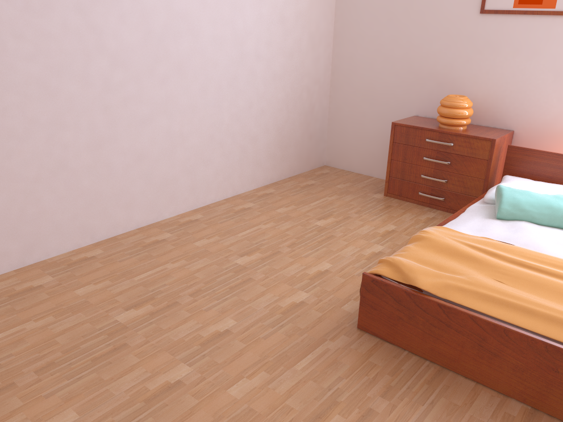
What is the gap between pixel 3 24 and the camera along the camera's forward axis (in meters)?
2.48

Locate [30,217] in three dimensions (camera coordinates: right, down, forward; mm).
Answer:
(-1405, 35, 2828)

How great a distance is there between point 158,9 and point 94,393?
228 cm

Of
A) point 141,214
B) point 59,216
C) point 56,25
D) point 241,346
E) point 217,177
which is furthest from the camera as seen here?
point 217,177

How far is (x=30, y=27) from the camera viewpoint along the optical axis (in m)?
2.58

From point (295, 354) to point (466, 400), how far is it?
71cm

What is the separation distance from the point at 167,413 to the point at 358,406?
715 mm

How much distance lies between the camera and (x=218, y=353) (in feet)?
7.18

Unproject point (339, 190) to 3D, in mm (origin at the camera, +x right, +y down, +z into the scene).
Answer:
(495, -175, 4304)

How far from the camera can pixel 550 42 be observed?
11.5ft

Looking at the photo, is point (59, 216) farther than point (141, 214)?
No

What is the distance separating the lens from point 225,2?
3521 mm

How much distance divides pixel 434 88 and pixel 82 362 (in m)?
3.33

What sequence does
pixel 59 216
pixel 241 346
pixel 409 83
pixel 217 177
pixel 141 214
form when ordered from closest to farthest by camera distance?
pixel 241 346
pixel 59 216
pixel 141 214
pixel 217 177
pixel 409 83

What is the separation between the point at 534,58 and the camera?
3.59 meters

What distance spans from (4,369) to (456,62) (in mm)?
3625

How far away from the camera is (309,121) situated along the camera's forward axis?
4640 millimetres

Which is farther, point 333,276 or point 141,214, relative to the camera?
point 141,214

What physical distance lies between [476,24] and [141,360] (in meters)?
3.33

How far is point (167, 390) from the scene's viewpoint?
197 cm

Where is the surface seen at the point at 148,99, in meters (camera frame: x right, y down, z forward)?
(-0.85, -0.72, 3.23)

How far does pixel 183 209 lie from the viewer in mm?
3708

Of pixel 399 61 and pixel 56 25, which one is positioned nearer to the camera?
pixel 56 25
